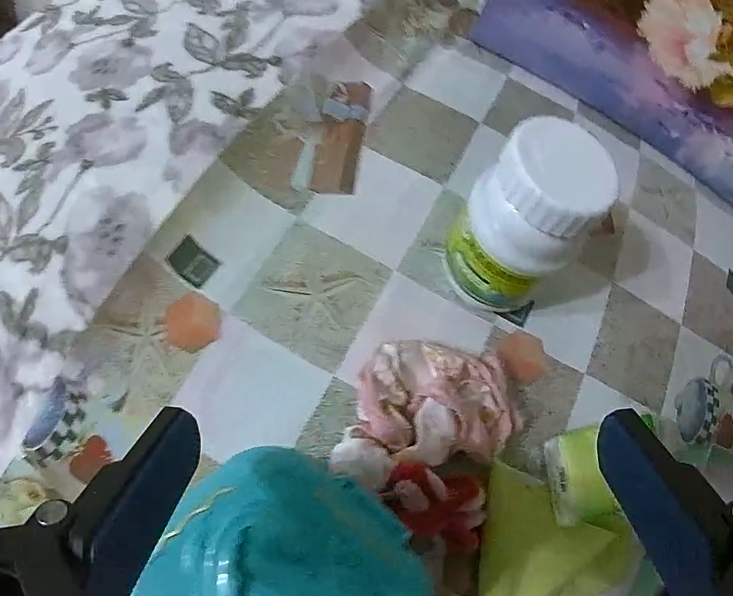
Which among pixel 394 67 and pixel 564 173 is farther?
pixel 394 67

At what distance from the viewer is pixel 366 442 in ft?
0.665

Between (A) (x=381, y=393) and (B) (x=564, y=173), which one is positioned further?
(A) (x=381, y=393)

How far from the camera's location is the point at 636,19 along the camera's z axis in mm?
263

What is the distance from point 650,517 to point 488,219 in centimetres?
14.4

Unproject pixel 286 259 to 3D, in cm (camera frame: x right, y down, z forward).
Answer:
(-4.3, -2.0, 25.2)

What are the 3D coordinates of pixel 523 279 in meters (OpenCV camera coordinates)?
(0.072, -0.008, 0.208)

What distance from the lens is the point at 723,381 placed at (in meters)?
0.254

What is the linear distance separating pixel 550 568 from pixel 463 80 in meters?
0.328

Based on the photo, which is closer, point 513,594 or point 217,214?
point 513,594

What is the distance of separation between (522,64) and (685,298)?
0.735 feet

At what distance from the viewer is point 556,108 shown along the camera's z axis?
12.85 inches

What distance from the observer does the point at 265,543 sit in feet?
0.400

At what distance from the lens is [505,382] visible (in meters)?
0.228

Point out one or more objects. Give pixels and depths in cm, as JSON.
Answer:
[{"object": "floral pillow", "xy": [53, 134], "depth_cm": 26.8}, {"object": "white bottle", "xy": [536, 211], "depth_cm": 17.1}, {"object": "red scrunchie", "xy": [444, 507], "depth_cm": 18.6}, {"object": "folded green cloth", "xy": [544, 564], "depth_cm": 19.6}, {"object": "teal spongy block", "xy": [283, 587], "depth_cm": 11.7}, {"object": "green tissue pack", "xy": [579, 476], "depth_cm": 20.1}]

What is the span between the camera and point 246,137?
260mm

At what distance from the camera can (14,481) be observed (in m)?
0.180

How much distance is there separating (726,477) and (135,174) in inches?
16.73
